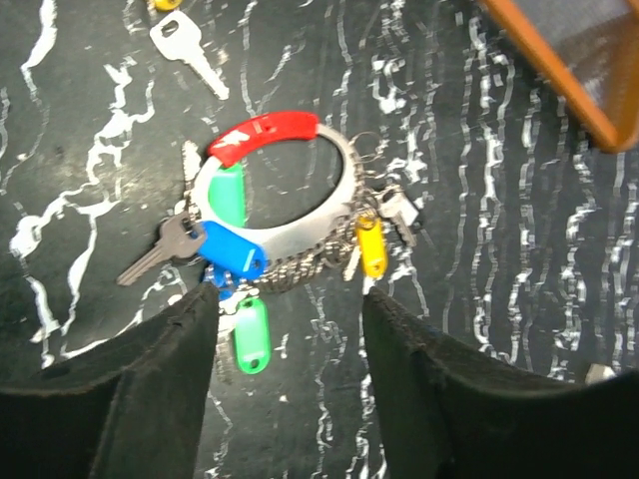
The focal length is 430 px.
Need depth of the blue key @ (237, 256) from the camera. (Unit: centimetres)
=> 24.5 centimetres.
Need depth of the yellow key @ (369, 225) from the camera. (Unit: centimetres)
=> 31.6 centimetres.
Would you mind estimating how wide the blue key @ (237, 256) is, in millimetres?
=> roughly 22 millimetres
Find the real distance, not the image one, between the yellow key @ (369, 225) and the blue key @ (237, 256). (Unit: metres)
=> My estimate is 0.115 metres.
